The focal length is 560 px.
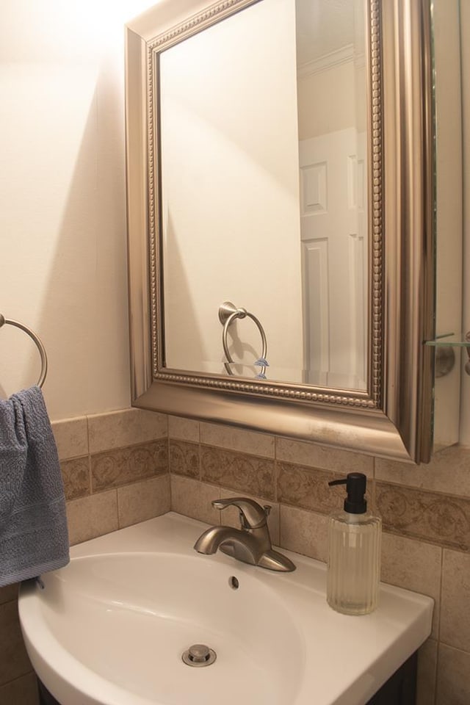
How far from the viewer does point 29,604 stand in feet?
3.04

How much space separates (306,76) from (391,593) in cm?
86

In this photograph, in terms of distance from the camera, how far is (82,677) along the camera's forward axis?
0.71 m

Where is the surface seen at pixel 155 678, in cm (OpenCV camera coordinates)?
(-13, 51, 88)

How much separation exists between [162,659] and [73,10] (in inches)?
47.9

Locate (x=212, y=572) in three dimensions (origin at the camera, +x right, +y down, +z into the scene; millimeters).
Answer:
(-42, 408, 1040)

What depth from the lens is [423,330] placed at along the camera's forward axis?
77cm

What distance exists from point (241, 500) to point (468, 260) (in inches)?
22.2

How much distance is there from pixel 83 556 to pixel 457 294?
0.83m

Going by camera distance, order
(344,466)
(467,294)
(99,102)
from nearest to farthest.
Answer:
(467,294) → (344,466) → (99,102)

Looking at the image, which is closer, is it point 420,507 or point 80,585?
point 420,507

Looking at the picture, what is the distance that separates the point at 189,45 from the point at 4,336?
0.67 meters

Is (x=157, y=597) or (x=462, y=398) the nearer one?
(x=462, y=398)

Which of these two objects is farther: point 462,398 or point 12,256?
point 12,256

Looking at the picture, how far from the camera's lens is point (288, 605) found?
0.90 m

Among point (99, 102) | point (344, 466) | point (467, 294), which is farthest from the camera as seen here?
point (99, 102)

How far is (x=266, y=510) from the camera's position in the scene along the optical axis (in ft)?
3.43

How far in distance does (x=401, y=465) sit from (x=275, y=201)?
0.50 metres

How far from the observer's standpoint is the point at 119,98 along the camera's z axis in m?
1.20

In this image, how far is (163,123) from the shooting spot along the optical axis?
1149 millimetres

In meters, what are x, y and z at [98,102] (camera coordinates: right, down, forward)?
(-0.28, -0.52, 1.16)

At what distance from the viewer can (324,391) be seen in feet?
2.94

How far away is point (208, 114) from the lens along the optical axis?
1.10m
